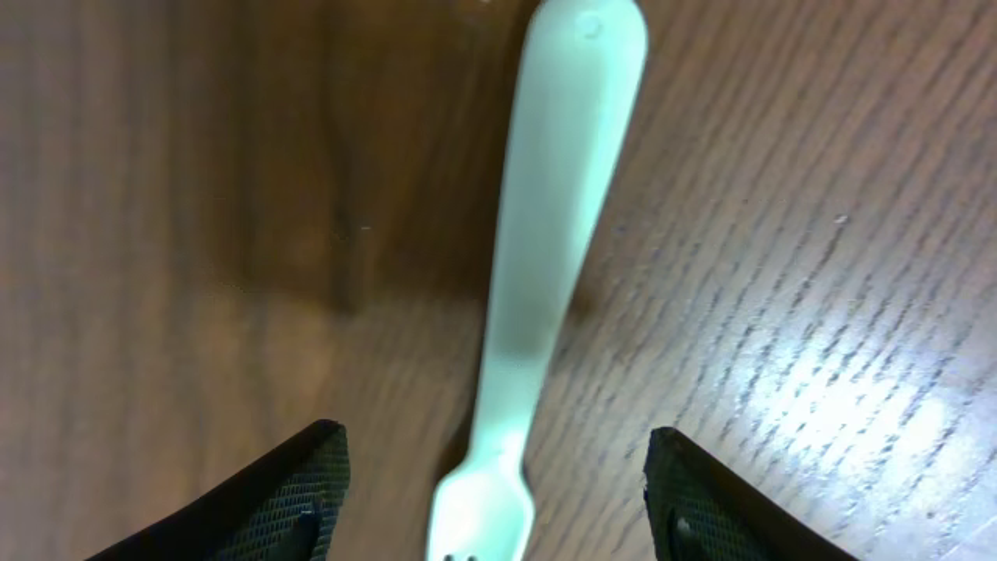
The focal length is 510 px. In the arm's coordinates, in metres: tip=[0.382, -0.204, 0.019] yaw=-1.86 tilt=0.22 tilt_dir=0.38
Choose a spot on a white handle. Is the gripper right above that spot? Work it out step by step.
White handle: pixel (586, 36)
Going straight down, the gripper lands at: (506, 405)
Error right in the picture ≈ 0.014 m
Error up in the picture ≈ 0.077 m
Picture right, in the arm's axes = (cos(yaw), sin(yaw)) = (cos(-1.86), sin(-1.86)) = (-0.285, -0.958)
Picture up, in the arm's axes = (-sin(yaw), cos(yaw)) = (0.958, -0.285)
Move = error right × picture right + error up × picture up = 0.014 × (-0.285, -0.958) + 0.077 × (0.958, -0.285) = (0.070, -0.035) m
New position = tip + move = (0.382, -0.204) + (0.070, -0.035) = (0.452, -0.239) m
Length of the move = √(0.070² + (-0.035)²) = 0.078 m
Lined up (within 0.02 m)? 0.078 ≥ 0.02, so no
